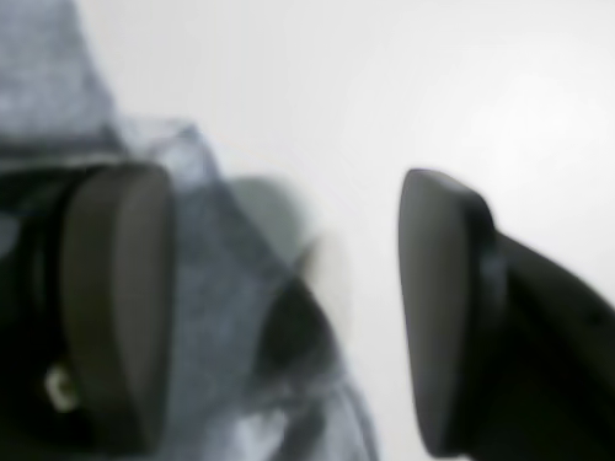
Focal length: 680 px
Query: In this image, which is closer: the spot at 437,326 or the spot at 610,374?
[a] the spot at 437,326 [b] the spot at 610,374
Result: [b]
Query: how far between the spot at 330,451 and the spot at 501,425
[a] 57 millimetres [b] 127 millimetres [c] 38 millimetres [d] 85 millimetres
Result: [a]
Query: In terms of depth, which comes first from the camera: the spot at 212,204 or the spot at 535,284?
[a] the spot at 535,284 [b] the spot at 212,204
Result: [a]
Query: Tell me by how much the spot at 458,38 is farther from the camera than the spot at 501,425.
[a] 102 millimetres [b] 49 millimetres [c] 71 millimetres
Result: [b]
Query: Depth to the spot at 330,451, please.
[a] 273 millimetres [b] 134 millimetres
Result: [b]
